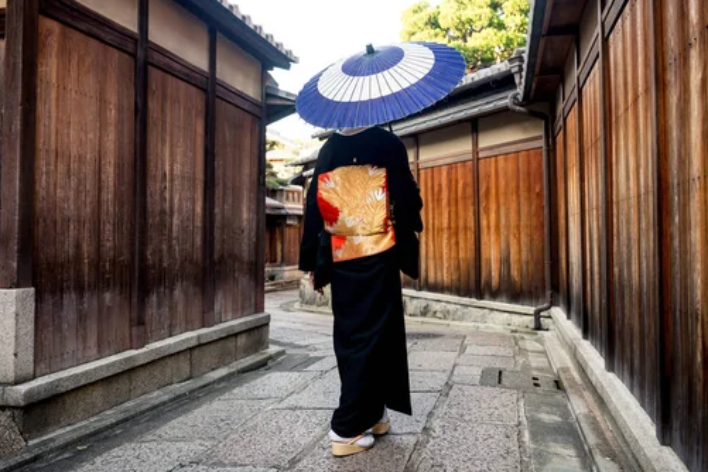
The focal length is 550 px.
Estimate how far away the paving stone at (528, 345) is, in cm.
768.0
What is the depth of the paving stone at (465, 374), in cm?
582.4
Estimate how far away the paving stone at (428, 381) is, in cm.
553.5
